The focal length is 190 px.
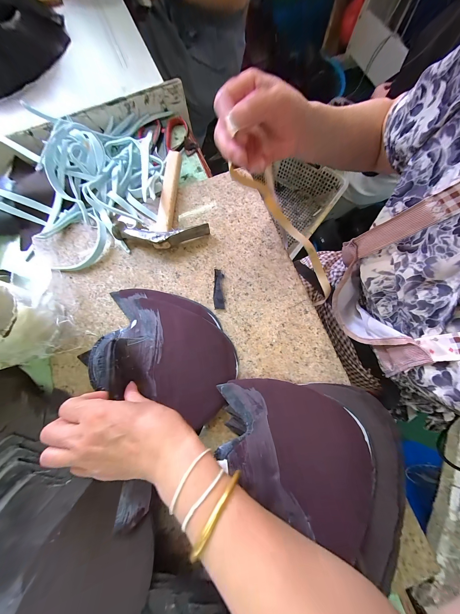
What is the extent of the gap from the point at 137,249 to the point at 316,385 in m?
0.329

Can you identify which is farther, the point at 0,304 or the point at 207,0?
the point at 207,0

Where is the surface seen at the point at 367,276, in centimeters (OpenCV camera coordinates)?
(16.8, -3.8, 23.5)

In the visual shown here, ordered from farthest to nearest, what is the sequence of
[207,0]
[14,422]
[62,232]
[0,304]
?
[207,0], [62,232], [14,422], [0,304]

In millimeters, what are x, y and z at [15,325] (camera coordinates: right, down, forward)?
(-248, 21, 224)

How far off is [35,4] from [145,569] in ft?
3.175

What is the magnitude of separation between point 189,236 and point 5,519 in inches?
15.35

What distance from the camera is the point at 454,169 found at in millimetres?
165

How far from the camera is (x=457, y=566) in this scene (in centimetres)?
42.2

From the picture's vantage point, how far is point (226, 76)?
73.6 cm

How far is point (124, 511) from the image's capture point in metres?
0.205

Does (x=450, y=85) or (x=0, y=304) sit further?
(x=0, y=304)

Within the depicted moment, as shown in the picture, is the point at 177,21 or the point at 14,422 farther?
the point at 177,21

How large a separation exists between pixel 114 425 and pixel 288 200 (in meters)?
1.040

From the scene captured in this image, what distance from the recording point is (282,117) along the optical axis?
0.597ft

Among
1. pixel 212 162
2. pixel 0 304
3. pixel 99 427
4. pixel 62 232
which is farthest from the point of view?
pixel 212 162

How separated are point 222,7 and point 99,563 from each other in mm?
1253

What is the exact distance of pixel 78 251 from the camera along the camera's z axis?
319 millimetres

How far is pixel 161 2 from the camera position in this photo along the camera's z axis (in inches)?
23.19

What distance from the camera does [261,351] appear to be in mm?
273

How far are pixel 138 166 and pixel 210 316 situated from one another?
0.327 m

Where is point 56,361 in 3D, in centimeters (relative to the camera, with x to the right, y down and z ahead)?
(-25.0, 7.9, 27.8)

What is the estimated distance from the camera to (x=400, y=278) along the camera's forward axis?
7.84 inches
